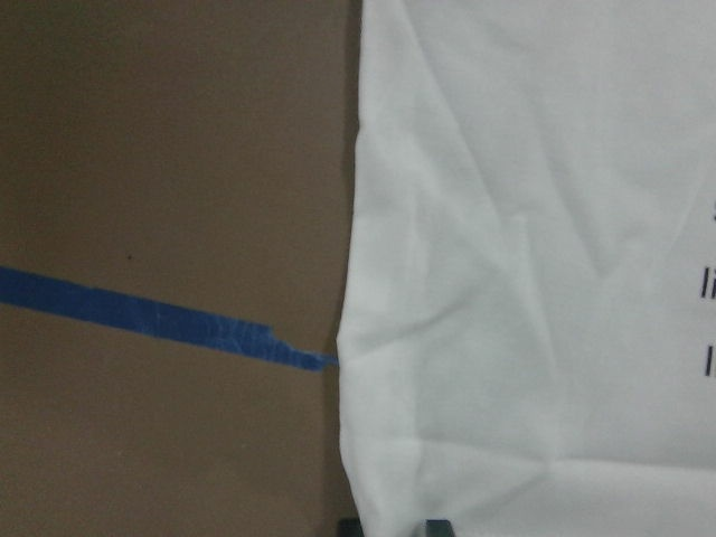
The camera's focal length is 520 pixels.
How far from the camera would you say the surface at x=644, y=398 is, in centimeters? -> Roughly 15.5 cm.
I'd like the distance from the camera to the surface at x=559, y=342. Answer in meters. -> Roughly 0.153 m.
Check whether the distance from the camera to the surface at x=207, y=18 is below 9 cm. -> Nope.
